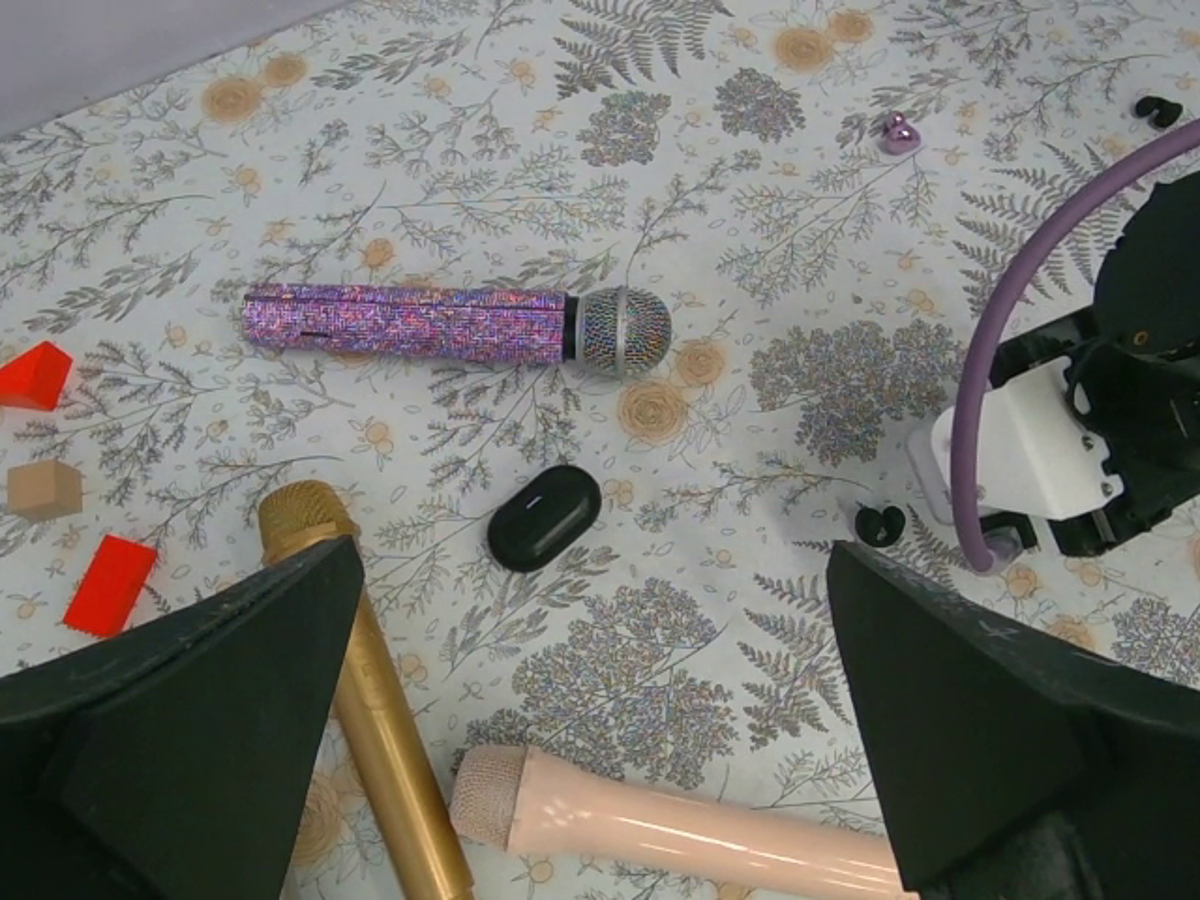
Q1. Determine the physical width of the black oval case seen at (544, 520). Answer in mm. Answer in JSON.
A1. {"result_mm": 37}

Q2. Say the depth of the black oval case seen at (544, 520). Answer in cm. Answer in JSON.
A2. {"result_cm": 41.9}

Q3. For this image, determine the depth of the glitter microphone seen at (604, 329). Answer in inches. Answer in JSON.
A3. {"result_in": 16.9}

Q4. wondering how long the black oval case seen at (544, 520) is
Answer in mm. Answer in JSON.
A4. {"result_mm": 65}

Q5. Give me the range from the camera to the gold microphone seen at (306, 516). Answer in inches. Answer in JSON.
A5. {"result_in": 15.6}

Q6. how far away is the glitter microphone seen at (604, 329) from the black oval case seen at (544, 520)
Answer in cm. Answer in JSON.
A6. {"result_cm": 10.6}

